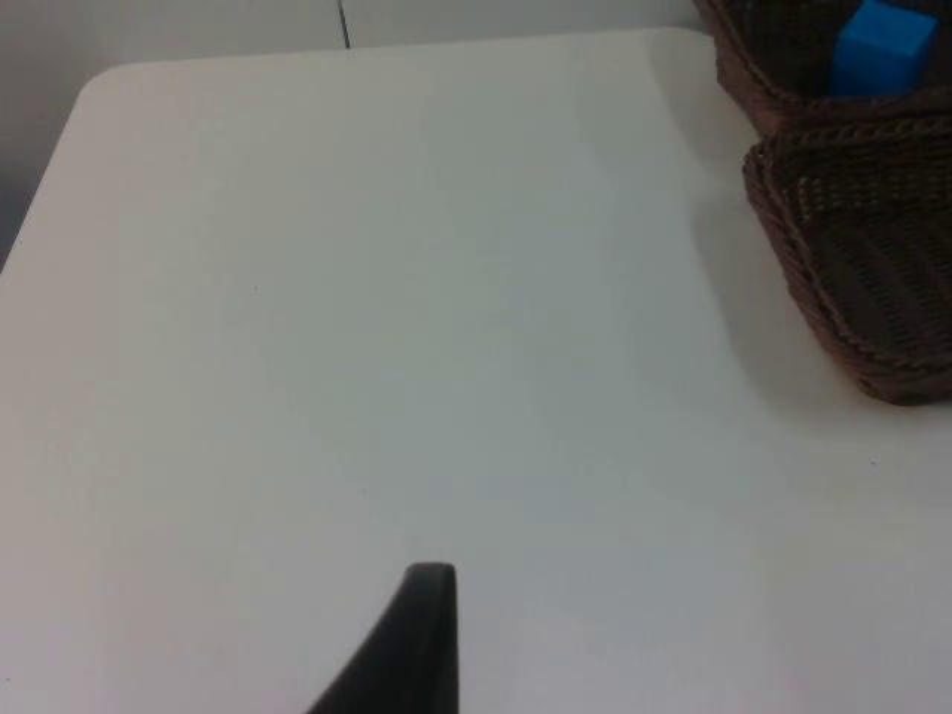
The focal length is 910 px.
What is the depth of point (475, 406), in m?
0.505
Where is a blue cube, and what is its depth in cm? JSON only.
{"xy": [887, 43], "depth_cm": 59.1}
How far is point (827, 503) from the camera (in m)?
0.455
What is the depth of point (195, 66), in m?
0.751
